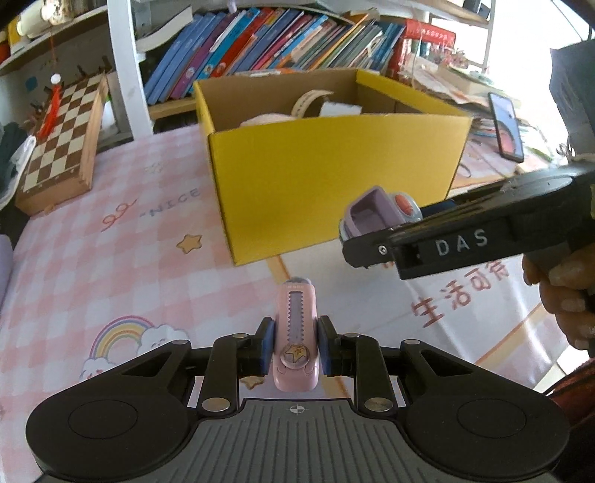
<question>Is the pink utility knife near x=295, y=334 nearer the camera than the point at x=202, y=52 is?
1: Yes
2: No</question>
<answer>1: Yes</answer>
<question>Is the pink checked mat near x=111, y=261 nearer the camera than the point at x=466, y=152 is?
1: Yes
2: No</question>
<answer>1: Yes</answer>
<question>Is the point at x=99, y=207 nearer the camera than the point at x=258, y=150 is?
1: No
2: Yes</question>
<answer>1: No</answer>
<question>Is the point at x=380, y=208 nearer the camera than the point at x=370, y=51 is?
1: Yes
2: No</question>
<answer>1: Yes</answer>
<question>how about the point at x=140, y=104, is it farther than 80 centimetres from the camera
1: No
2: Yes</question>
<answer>1: No</answer>
